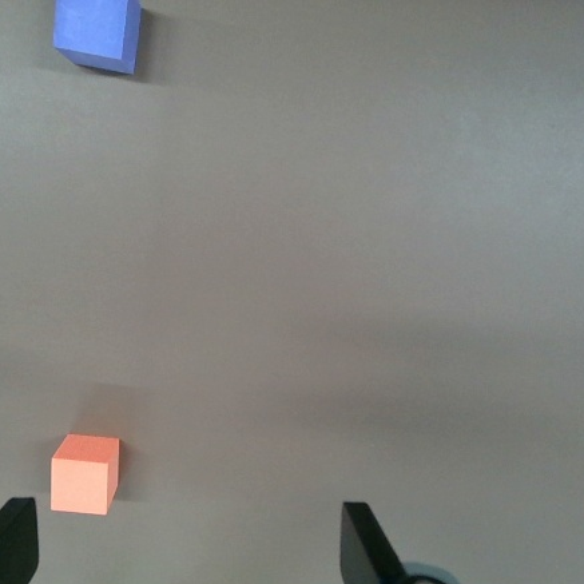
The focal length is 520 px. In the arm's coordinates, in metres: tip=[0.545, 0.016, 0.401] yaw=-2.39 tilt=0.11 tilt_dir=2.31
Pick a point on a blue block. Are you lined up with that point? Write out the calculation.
Blue block: pixel (95, 32)
Where the gripper would land: (214, 292)
Offset right in the picture ~ -0.096 m
Offset up in the picture ~ 0.236 m
Picture right, in the arm's axes = (cos(yaw), sin(yaw)) = (cos(-2.39), sin(-2.39)) = (-0.731, -0.683)
Picture up, in the arm's axes = (-sin(yaw), cos(yaw)) = (0.683, -0.731)
Move = offset right * picture right + offset up * picture up = -0.096 * (-0.731, -0.683) + 0.236 * (0.683, -0.731) = (0.231, -0.107) m
Target = tip + move = (0.545, 0.016) + (0.231, -0.107) = (0.776, -0.091) m
Distance to move = sqrt(0.231**2 + (-0.107)**2) = 0.255 m
Lined up (within 0.02 m)? 0.255 >= 0.02, so no
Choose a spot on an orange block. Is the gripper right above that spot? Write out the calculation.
Orange block: pixel (86, 460)
Where the gripper would land: (214, 292)
Offset right in the picture ~ -0.138 m
Offset up in the picture ~ -0.171 m
Picture right, in the arm's axes = (cos(yaw), sin(yaw)) = (cos(-2.39), sin(-2.39)) = (-0.731, -0.683)
Picture up, in the arm's axes = (-sin(yaw), cos(yaw)) = (0.683, -0.731)
Move = offset right * picture right + offset up * picture up = -0.138 * (-0.731, -0.683) + (-0.171) * (0.683, -0.731) = (-0.016, 0.219) m
Target = tip + move = (0.545, 0.016) + (-0.016, 0.219) = (0.529, 0.235) m
Distance to move = sqrt((-0.016)**2 + 0.219**2) = 0.220 m
Lined up (within 0.02 m)? 0.220 >= 0.02, so no
